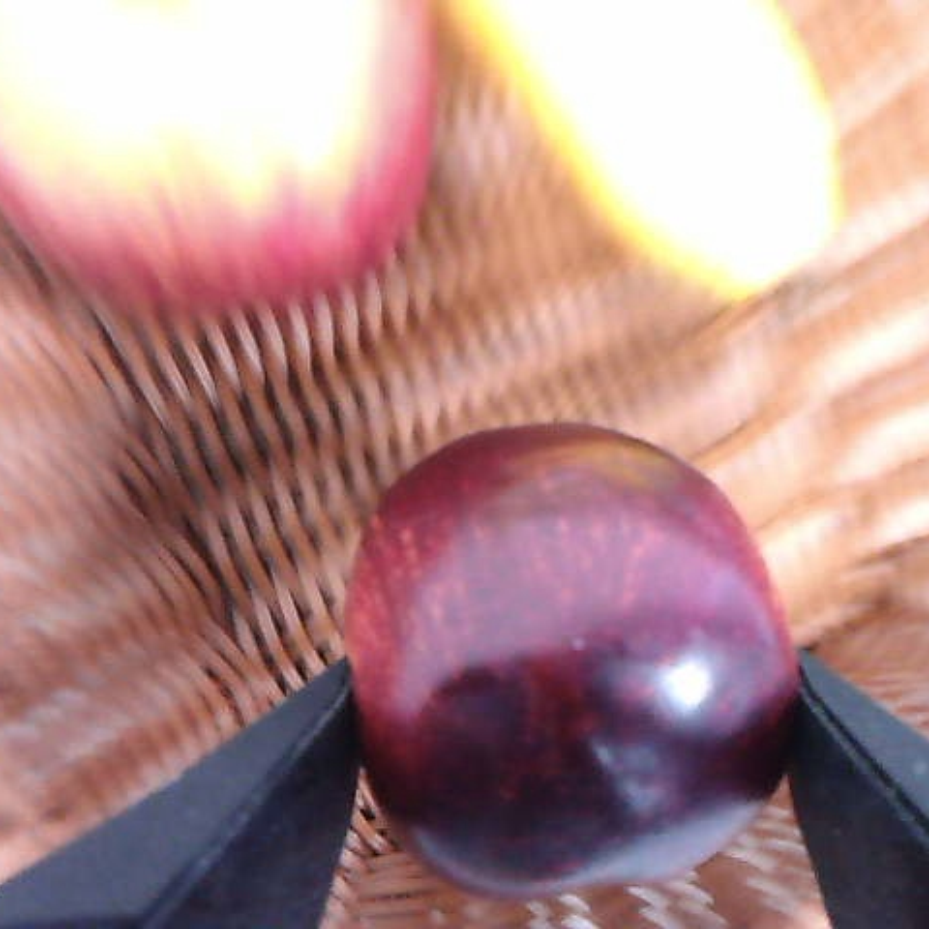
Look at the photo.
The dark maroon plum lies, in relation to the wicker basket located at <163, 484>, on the right side of it in the image.
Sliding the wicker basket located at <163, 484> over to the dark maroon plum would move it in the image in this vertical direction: down.
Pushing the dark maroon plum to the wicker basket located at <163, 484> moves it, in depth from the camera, farther
